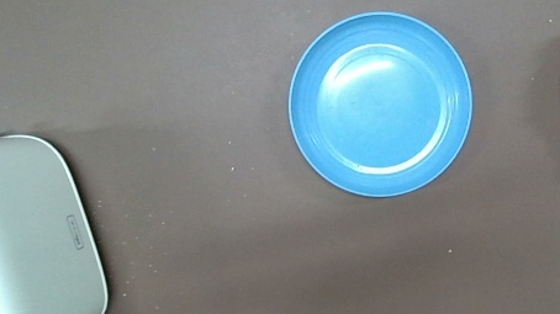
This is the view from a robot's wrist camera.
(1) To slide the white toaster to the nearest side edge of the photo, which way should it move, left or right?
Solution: left
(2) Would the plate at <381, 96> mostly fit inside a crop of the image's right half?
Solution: yes
